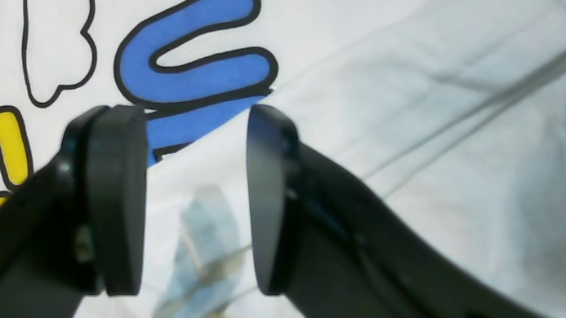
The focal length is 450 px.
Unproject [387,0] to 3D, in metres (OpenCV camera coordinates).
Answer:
(0.041, -0.064, 0.188)

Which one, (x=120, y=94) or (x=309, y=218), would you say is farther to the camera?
(x=120, y=94)

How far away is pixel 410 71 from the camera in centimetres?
17.3

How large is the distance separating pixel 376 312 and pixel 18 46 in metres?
0.22

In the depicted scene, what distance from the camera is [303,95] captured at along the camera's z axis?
178 mm

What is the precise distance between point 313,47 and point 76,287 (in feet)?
0.45

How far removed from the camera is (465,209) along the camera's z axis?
0.559 feet

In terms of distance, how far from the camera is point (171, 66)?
197 mm

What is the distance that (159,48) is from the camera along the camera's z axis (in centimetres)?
19.9

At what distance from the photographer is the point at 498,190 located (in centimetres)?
17.0

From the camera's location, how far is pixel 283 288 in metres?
0.10

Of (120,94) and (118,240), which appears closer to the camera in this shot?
(118,240)

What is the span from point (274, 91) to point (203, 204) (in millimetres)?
55

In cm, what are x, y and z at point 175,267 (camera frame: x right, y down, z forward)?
(-4.5, 4.5, 18.0)

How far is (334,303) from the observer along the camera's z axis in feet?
0.26

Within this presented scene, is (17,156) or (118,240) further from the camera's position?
(17,156)

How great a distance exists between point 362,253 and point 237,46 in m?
0.14

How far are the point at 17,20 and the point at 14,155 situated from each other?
0.07 metres

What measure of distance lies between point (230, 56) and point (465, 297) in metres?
0.15

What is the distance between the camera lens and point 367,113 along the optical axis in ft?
0.57

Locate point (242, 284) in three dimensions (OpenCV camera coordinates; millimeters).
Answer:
(-17, 50, 177)
